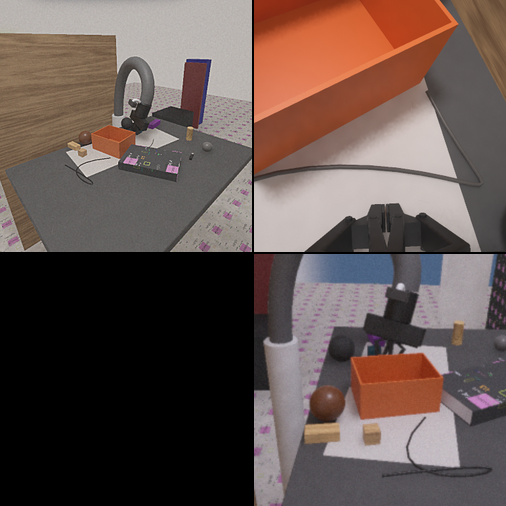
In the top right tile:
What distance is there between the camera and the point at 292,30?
198mm

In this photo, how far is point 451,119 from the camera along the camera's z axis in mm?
198

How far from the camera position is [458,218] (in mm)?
173

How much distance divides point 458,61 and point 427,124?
0.254 ft

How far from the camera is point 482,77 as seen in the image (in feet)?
0.71

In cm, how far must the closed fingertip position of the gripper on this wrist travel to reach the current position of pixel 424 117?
8.7

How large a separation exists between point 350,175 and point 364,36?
0.13 meters

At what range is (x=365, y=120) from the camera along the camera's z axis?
18.6 centimetres

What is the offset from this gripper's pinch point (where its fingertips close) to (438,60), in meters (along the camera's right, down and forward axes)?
(0.054, -0.130, 0.052)

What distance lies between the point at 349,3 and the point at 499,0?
0.53m

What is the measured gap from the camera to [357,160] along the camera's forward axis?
0.18m

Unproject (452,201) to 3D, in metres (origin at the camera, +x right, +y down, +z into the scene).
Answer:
(0.059, 0.061, 0.177)

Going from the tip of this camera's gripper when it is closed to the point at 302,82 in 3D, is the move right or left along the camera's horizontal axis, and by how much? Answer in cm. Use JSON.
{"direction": "left", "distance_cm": 6.9}

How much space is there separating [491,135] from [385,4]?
0.488 ft

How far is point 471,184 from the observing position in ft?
0.59

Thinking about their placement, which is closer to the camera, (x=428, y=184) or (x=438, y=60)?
(x=428, y=184)

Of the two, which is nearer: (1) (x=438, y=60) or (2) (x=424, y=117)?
(2) (x=424, y=117)

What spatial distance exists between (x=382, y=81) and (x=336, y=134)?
0.206 ft

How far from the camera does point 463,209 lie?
17.6cm

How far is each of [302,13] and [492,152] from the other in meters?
0.21

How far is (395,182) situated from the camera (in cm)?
17.5

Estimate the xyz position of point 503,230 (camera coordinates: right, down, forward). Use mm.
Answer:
(100, 84, 176)

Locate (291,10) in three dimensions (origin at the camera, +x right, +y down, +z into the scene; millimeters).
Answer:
(-81, -107, 204)
